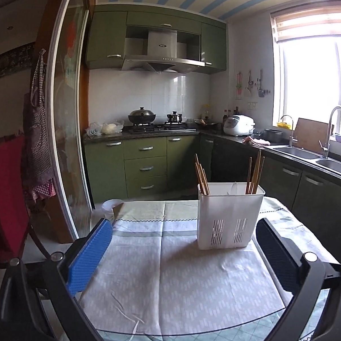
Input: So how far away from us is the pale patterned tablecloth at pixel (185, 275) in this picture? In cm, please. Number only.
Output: 32.3
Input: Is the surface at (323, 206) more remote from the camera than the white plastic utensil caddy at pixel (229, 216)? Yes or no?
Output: yes
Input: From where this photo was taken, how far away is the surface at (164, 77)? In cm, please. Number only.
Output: 215.3
